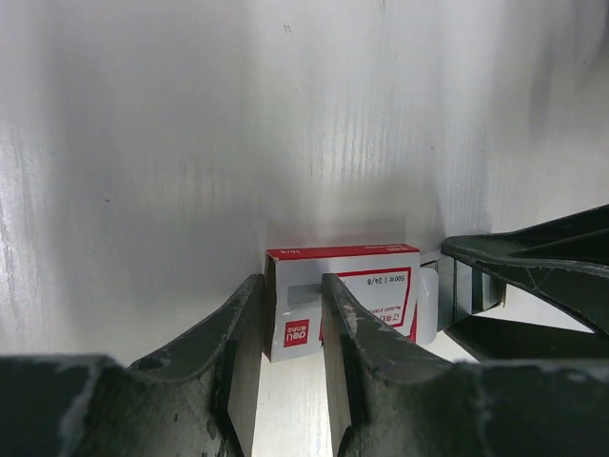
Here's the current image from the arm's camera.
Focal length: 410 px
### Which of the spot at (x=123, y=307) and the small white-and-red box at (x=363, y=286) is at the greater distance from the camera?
Probably the small white-and-red box at (x=363, y=286).

